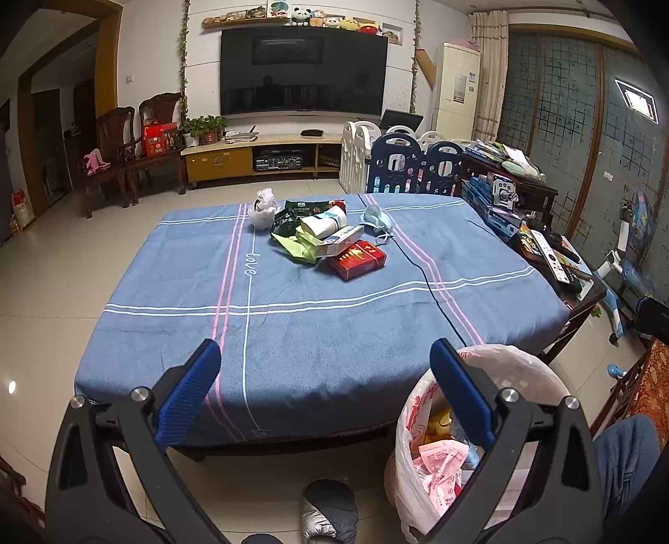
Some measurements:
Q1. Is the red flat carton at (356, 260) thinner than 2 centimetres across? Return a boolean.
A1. false

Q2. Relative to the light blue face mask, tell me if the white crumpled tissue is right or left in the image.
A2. left

